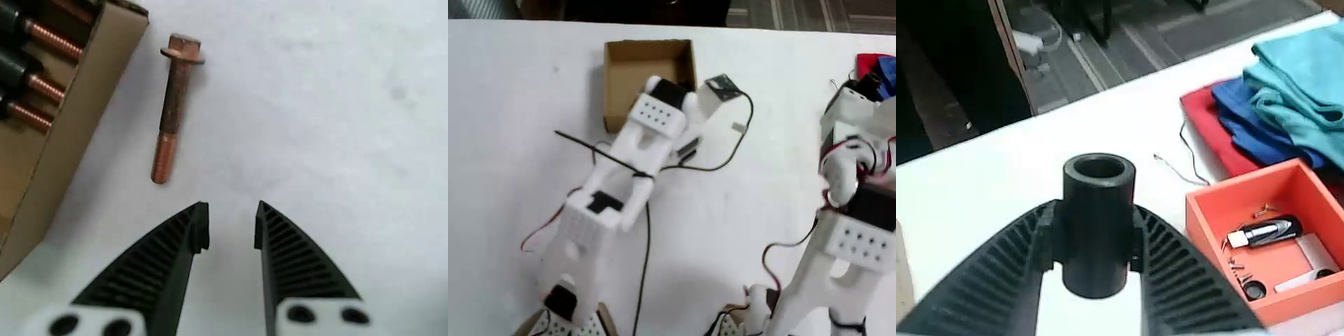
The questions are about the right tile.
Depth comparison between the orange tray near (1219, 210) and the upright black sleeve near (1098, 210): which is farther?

the orange tray

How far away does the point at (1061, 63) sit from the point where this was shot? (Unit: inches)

73.1 in

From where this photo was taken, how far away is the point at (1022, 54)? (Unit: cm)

192.4 cm

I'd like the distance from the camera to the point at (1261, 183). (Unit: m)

0.371 m

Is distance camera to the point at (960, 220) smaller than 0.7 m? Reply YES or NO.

YES

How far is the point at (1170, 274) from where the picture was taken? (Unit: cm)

10.3 cm

